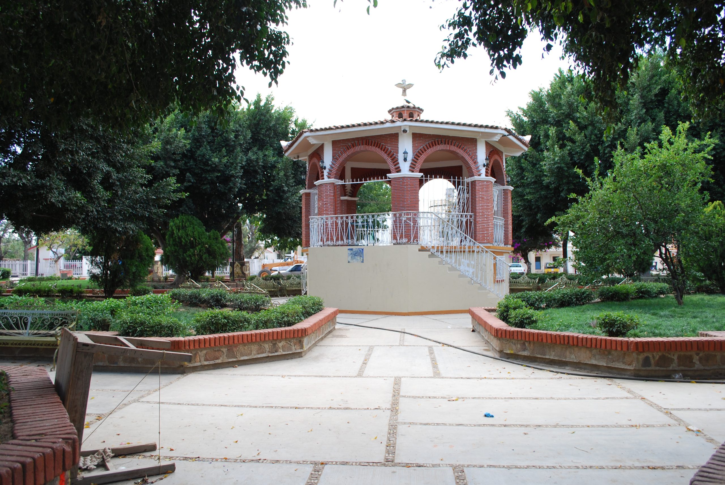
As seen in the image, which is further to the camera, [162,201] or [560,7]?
[162,201]

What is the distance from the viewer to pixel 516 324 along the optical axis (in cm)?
781

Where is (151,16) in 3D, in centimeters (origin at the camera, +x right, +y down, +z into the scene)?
(-239, -256, 574)

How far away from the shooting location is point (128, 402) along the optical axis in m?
5.23

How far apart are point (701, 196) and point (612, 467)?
8.53 metres

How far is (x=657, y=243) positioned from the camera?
33.0 feet

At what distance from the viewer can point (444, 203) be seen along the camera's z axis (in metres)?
15.8

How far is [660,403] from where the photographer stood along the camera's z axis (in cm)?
509

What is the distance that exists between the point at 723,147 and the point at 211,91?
18.2 m

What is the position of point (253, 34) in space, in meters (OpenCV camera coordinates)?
(-1.21, -2.32, 5.64)

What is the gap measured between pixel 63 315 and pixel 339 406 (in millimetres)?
5114

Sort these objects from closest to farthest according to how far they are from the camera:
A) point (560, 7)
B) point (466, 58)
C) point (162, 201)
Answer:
point (560, 7)
point (466, 58)
point (162, 201)

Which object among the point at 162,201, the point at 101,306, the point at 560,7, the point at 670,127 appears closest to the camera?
the point at 560,7

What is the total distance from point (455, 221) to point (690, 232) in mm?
5860

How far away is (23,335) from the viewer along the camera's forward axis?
7508 mm

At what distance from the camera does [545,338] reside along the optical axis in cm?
689

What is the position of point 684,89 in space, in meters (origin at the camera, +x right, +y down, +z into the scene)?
(4.07, -1.94, 6.41)

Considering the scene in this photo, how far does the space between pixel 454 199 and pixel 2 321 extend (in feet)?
38.3

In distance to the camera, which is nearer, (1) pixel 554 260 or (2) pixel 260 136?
(1) pixel 554 260

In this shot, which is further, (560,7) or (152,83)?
(152,83)

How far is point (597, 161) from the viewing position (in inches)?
440

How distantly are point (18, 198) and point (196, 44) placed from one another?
7499mm

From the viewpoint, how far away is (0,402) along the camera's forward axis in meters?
3.38
